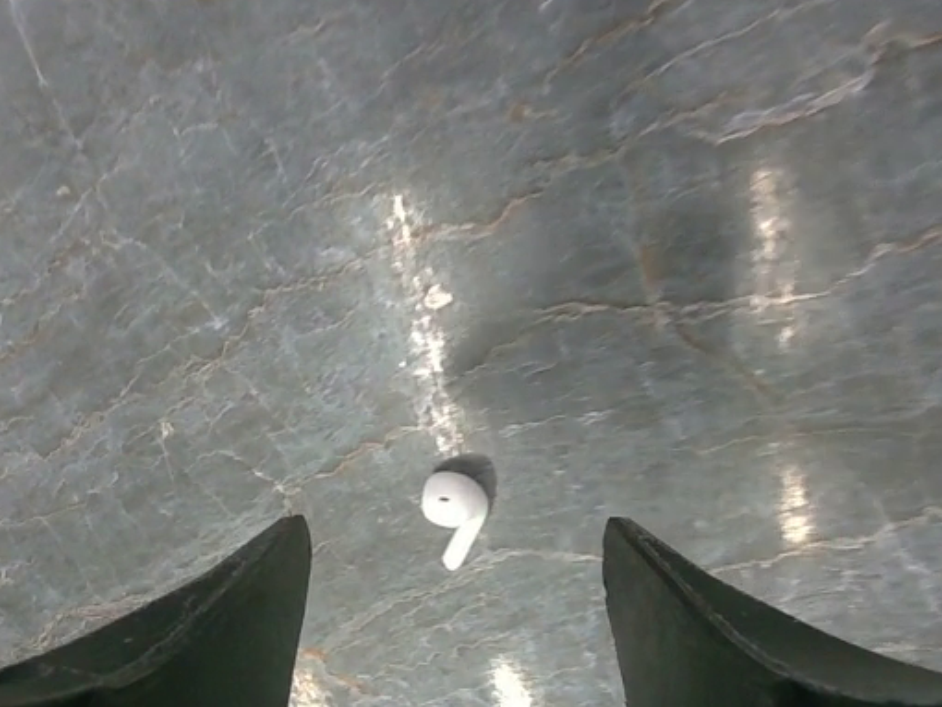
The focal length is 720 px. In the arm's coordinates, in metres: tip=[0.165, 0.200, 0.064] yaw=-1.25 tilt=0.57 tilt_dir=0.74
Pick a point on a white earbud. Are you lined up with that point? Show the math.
White earbud: pixel (455, 503)
Where the gripper would land: (508, 442)
Offset right in the picture ≈ -0.012 m
Offset up in the picture ≈ -0.015 m
Picture right, in the arm's axes = (cos(yaw), sin(yaw)) = (cos(-1.25), sin(-1.25)) = (0.315, -0.949)
Picture up, in the arm's axes = (-sin(yaw), cos(yaw)) = (0.949, 0.315)
Move = offset right × picture right + offset up × picture up = -0.012 × (0.315, -0.949) + (-0.015) × (0.949, 0.315) = (-0.018, 0.007) m
Goal = tip + move = (0.165, 0.200) + (-0.018, 0.007) = (0.147, 0.207) m
Distance to move = √((-0.018)² + 0.007²) = 0.019 m
Lined up (within 0.02 m)? 0.019 < 0.02, so yes
